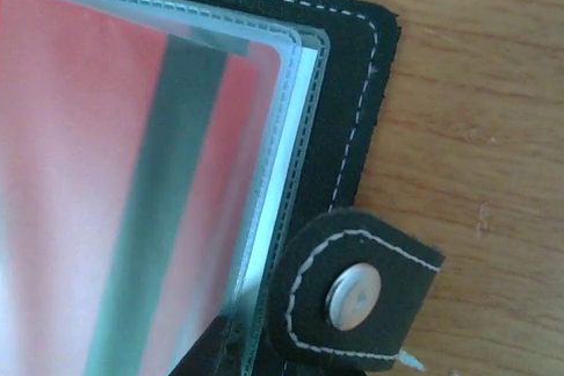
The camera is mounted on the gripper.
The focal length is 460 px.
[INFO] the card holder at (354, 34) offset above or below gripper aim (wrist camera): 5.9 cm up.
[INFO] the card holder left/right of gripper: Right.
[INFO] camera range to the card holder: 8.2 cm.
